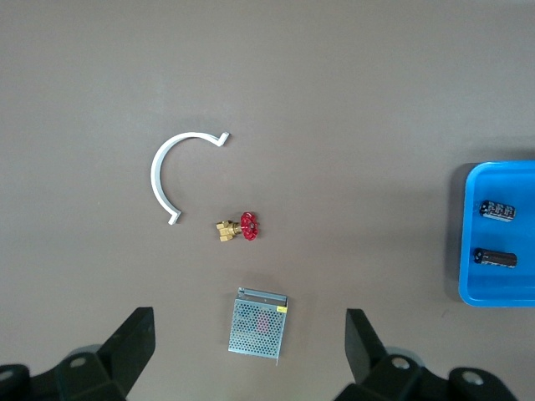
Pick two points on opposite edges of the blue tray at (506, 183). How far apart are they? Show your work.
Actual span ~ 26.2 cm
Opposite edges: (496, 162), (496, 306)
Span in the image = 306 - 162 = 144 px
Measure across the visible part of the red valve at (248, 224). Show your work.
Actual span ~ 5.0 cm
Opposite edges: (247, 213), (251, 240)
Span in the image = sqrt((251 - 247)**2 + (240 - 213)**2) = 27 px
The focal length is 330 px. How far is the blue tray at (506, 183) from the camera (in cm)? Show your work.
Depth = focal length * actual span / span in the image = 330 * 26.2 / 144 = 60.0 cm
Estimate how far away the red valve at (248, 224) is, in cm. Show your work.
Depth = focal length * actual span / span in the image = 330 * 5.0 / 27 = 61.1 cm
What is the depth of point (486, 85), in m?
0.558
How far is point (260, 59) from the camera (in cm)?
57.3
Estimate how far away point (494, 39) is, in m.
0.547
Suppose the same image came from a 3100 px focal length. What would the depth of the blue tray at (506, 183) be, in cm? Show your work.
Depth = focal length * actual span / span in the image = 3100 * 26.2 / 144 = 564.0 cm
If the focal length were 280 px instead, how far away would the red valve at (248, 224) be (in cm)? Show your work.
Depth = focal length * actual span / span in the image = 280 * 5.0 / 27 = 51.9 cm
